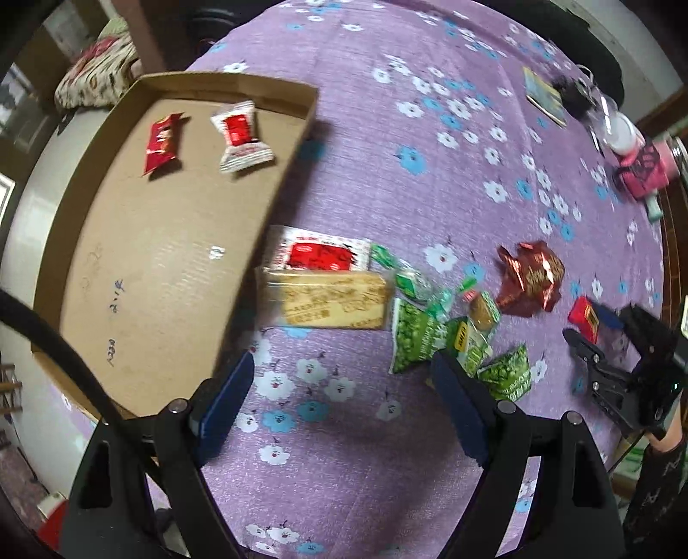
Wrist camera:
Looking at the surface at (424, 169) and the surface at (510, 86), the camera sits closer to the surface at (424, 169).
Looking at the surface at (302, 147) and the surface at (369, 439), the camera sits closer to the surface at (369, 439).
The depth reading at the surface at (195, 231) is 0.175 m.
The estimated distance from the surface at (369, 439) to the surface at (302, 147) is 0.235 m.
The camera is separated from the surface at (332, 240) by 0.178 m.
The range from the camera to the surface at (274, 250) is 0.177 m.
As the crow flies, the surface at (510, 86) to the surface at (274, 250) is 0.386 m.
